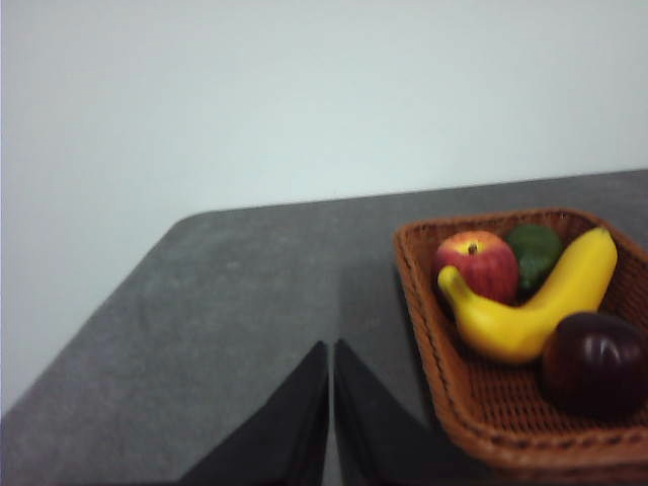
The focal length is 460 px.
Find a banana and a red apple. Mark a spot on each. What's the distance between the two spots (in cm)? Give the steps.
Banana: pixel (509, 334), depth ≈ 30.5 cm
Red apple: pixel (482, 257), depth ≈ 36.1 cm
Offset in the image plane ≈ 4.9 cm
Depth offset = 36.1 - 30.5 = 5.6 cm
Distance = √(offset in the image plane² + depth offset²) = √(4.9² + 5.6²) = 7.4 cm
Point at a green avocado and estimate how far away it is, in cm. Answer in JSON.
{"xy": [537, 245], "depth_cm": 39.8}
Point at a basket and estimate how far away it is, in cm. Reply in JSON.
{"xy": [491, 409], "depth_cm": 30.7}
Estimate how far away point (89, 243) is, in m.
0.77
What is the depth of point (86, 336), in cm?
45.0
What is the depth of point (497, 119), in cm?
69.5
